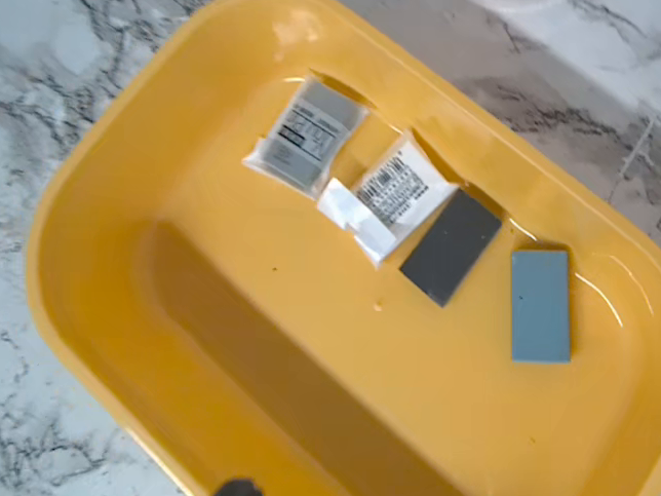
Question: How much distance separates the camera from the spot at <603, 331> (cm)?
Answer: Roughly 29.5 cm.

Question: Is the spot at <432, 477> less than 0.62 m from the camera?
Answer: Yes.

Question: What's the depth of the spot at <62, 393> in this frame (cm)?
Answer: Roughly 35.9 cm.

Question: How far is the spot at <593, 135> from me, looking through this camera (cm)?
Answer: About 30.8 cm from the camera.

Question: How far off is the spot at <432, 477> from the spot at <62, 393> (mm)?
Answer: Somewhere around 174 mm.

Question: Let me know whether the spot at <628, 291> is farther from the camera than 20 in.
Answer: No.

